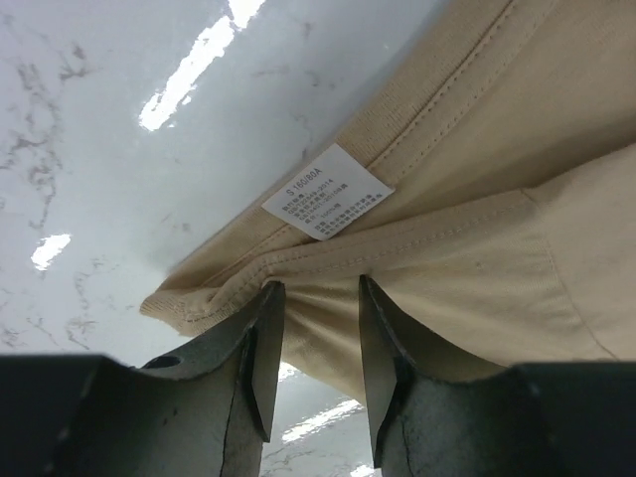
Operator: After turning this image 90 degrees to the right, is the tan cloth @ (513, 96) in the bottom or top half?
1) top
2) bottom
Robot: 2) bottom
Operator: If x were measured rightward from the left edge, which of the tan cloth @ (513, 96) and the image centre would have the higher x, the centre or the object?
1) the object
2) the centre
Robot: 1) the object
